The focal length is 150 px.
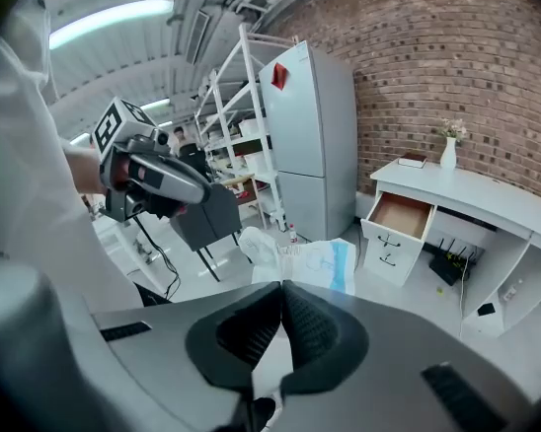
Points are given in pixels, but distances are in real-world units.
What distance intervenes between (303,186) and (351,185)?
53.2 cm

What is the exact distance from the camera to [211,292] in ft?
3.966

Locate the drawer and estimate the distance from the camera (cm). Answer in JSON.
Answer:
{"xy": [399, 215], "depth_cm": 72.8}

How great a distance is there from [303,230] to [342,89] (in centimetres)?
130.1

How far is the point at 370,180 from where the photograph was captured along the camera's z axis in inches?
50.72

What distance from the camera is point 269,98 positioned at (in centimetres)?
102.4

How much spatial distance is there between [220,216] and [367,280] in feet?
3.969

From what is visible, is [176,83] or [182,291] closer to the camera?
[182,291]

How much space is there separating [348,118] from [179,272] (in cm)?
220.7

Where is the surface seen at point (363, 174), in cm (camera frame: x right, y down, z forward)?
(94.3, -41.6, 131.8)

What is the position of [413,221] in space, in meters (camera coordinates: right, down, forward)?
(0.820, 0.047, 0.658)

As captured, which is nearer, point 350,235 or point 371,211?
point 371,211

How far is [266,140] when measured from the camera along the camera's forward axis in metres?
1.266

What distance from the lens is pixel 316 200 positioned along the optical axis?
1154 mm

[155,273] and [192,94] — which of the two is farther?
[192,94]

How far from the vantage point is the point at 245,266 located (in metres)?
1.401

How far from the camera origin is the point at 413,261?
2.306 ft

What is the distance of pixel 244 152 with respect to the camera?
2555 millimetres
